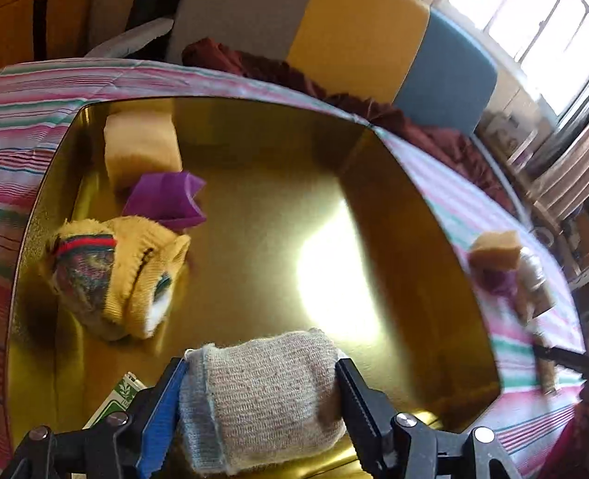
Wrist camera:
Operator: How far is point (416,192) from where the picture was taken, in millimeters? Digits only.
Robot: 229
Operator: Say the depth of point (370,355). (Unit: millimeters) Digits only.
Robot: 178
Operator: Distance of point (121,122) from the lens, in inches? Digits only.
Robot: 6.8
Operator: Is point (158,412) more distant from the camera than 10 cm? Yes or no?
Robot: no
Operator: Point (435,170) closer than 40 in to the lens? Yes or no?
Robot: yes
